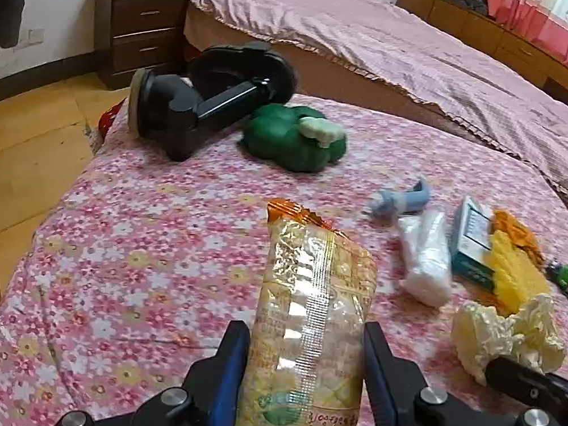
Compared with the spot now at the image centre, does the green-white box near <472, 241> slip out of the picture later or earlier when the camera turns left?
earlier
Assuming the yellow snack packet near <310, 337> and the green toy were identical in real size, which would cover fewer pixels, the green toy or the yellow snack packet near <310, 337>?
the green toy
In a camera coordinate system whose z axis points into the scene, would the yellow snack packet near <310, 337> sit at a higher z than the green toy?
no
